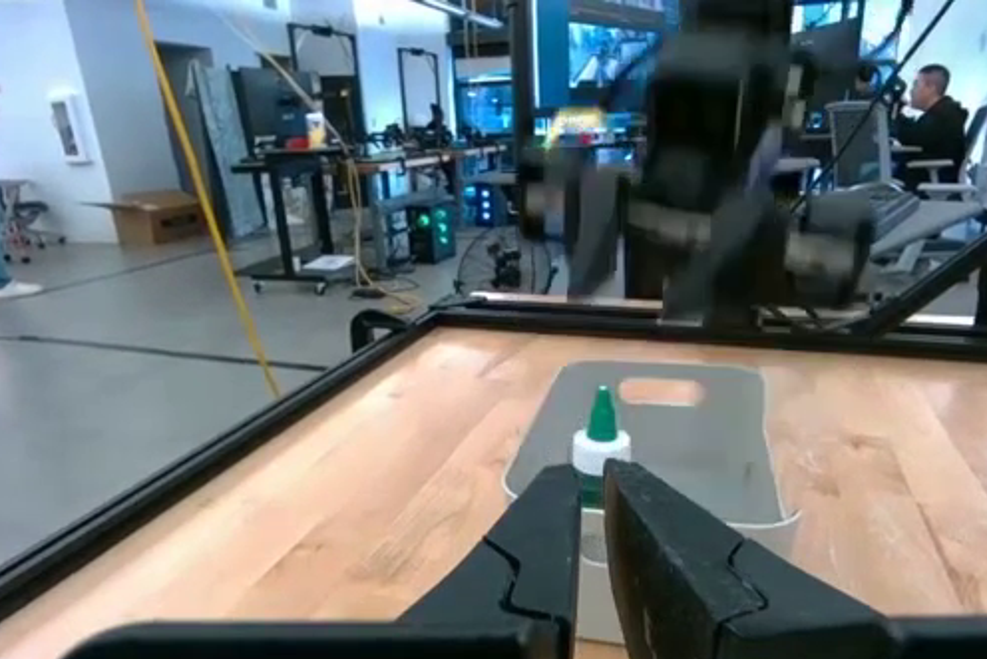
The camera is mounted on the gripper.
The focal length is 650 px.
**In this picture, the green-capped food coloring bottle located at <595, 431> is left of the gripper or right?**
Right

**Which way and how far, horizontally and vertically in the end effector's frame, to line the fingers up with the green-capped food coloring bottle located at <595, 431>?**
Right by 0.023 m / down by 0.079 m

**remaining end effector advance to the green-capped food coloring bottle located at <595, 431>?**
0.182 m

